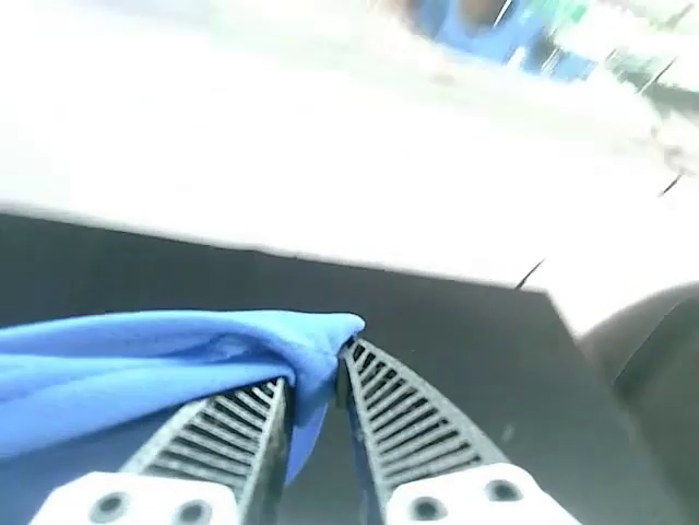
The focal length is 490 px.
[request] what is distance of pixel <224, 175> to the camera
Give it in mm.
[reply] About 515 mm.
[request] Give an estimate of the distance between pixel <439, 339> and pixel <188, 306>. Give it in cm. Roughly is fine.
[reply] About 26 cm apart.
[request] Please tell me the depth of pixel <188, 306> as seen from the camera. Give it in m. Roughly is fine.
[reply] Approximately 0.46 m.
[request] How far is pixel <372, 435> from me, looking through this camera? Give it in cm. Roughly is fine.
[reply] 9 cm.
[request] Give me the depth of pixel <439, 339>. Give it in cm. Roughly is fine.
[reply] The depth is 54 cm.
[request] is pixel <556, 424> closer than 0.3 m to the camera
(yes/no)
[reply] no
